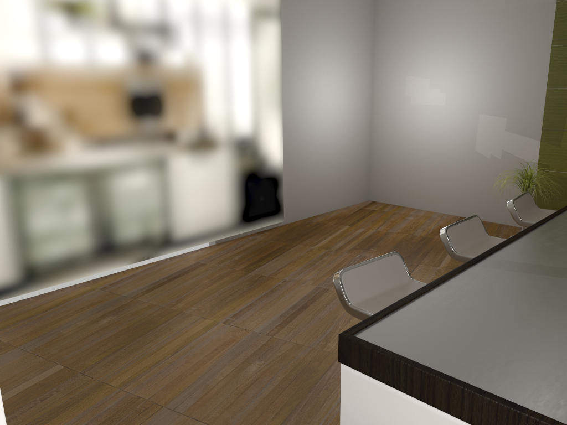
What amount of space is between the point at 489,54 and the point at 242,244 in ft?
11.1

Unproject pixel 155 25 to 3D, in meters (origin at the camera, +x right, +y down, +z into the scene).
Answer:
(-1.08, -1.58, 4.14)

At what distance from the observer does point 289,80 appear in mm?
5386

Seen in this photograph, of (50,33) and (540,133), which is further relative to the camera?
(540,133)

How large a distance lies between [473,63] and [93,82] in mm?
4027

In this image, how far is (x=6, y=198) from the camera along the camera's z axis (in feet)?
11.6

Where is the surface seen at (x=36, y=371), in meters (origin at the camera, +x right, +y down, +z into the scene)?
(-1.41, 0.91, 2.79)

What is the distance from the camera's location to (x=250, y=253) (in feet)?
15.5

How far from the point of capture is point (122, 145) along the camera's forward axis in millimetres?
4103

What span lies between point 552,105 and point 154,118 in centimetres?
395

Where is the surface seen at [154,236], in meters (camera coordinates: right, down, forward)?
(-1.17, 0.21, 4.47)

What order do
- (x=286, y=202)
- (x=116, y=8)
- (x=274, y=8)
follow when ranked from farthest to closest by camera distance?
(x=286, y=202) → (x=274, y=8) → (x=116, y=8)

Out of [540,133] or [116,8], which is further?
[540,133]

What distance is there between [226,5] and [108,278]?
8.89 feet

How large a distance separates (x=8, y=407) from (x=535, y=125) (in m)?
5.21

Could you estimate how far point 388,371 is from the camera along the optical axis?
2.57 ft

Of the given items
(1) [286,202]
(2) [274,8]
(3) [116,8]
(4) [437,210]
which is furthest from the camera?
(4) [437,210]

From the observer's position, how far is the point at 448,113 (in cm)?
582

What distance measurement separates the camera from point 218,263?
447cm

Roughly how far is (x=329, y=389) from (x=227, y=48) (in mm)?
3370

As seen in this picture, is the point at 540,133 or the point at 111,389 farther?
the point at 540,133

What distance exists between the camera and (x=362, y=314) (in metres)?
1.82

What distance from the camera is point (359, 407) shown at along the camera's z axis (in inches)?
33.3
